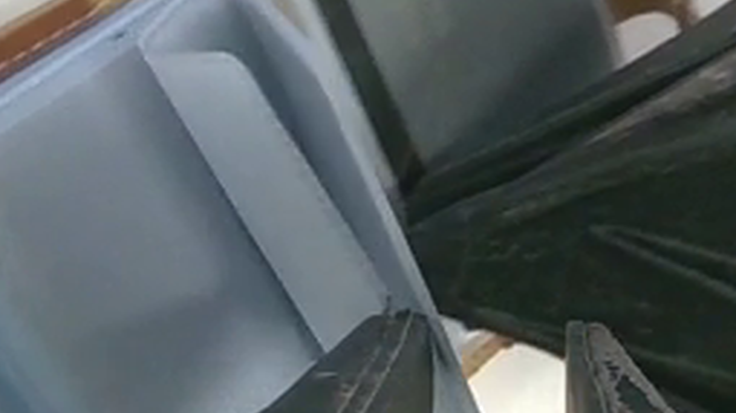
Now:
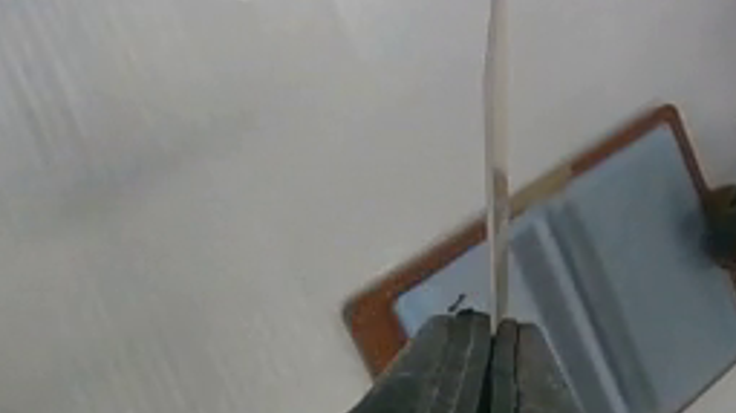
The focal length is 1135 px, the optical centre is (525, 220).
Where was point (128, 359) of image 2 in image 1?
out of view
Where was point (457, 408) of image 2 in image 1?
on the gripper
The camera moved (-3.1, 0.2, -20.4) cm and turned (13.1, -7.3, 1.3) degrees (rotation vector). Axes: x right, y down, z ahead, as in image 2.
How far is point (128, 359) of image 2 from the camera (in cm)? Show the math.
Same point in image 1: out of view, so can't triangulate
Depth ≈ 29.9 cm
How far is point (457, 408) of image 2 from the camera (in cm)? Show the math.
Same point in image 1: it moves with the camera, so can't triangulate
Depth ≈ 10.8 cm
